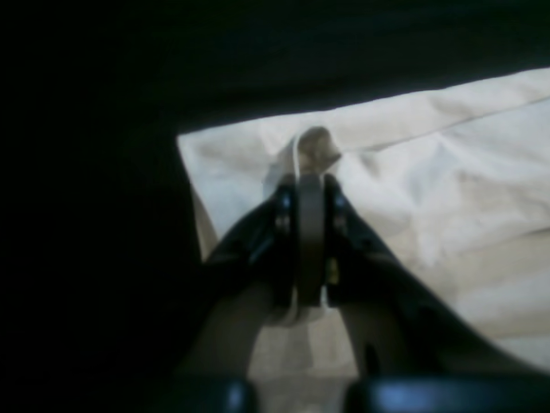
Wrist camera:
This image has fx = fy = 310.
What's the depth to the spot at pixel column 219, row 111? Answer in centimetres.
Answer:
The estimated depth of the spot at pixel column 219, row 111 from the camera is 15.8 centimetres.
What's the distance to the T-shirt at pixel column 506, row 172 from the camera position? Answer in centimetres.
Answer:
The T-shirt at pixel column 506, row 172 appears at a camera distance of 13.9 centimetres.
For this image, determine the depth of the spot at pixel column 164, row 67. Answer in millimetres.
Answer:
The spot at pixel column 164, row 67 lies at roughly 161 millimetres from the camera.
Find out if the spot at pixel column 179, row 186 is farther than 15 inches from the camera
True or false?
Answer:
false
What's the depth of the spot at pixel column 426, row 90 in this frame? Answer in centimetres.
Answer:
From where the picture was taken, the spot at pixel column 426, row 90 is about 14.8 centimetres away.
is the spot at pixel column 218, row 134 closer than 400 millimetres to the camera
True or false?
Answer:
true
